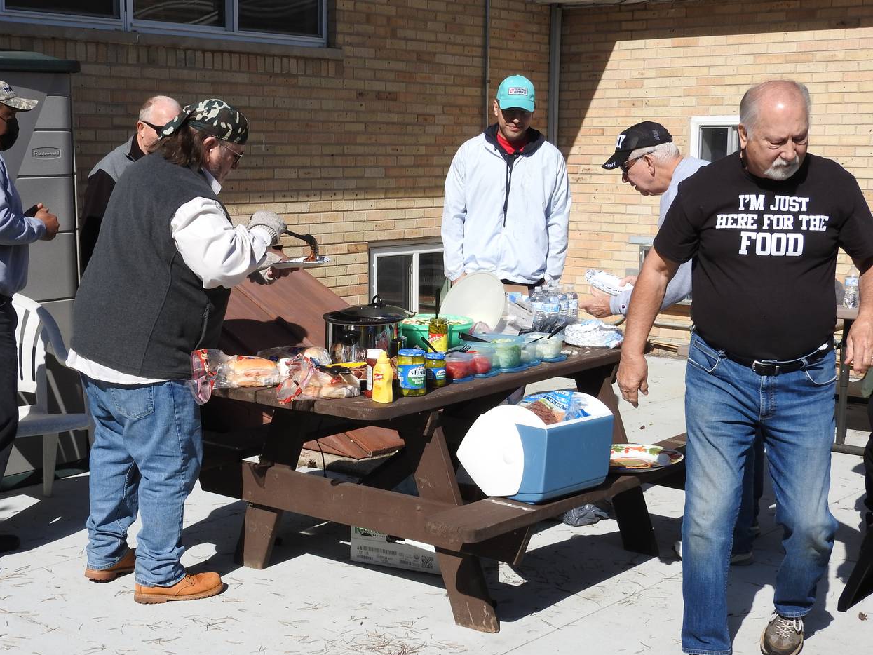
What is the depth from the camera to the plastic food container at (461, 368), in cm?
472.7
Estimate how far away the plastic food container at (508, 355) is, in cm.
491.0
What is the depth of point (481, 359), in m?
4.863
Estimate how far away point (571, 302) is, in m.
5.637
